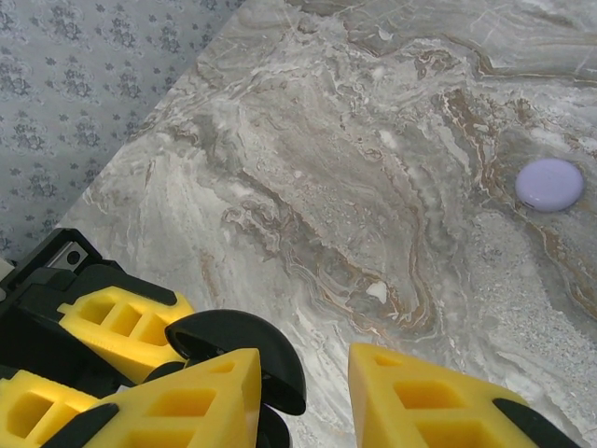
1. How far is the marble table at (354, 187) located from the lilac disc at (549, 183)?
18.2 cm
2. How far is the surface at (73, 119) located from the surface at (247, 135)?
32.6 cm
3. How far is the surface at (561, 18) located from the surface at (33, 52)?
69.7 cm
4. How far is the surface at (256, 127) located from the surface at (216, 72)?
17.8 cm
